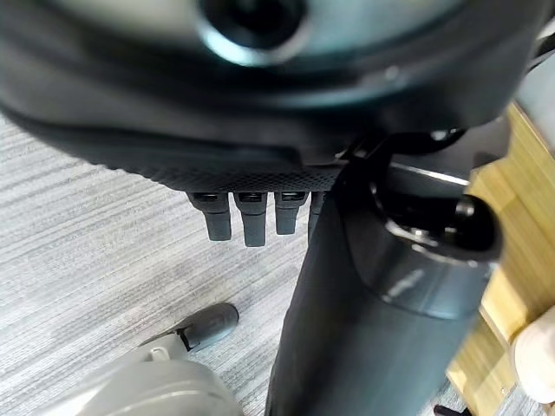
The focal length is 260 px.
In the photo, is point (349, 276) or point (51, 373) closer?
point (349, 276)

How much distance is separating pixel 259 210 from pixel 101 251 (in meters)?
0.507

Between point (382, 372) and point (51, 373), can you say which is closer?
point (382, 372)

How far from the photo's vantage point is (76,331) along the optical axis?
488 millimetres

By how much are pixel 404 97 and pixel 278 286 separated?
0.578 metres

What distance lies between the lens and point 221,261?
57.0 cm

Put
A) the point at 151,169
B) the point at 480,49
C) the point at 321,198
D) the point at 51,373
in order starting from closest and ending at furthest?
the point at 480,49, the point at 151,169, the point at 321,198, the point at 51,373

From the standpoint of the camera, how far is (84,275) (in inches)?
19.81

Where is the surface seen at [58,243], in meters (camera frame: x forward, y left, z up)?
(0.499, 0.433, -0.046)

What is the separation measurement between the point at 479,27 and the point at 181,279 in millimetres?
582

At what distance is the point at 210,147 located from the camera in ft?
0.199

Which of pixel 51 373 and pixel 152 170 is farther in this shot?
pixel 51 373

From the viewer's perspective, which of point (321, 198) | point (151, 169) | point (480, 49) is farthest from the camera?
point (321, 198)

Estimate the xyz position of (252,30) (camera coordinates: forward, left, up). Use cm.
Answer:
(4.2, 0.6, 3.0)

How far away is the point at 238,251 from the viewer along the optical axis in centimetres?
58.2

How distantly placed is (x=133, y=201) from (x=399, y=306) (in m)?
0.599

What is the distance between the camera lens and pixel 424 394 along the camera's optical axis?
58mm

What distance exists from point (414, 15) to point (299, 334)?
70mm

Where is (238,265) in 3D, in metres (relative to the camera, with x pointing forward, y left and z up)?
(0.580, 0.110, -0.101)

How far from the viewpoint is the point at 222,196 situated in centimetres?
12.6

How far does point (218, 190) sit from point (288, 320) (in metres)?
0.055

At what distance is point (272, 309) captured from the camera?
0.586m

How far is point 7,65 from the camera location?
0.045m
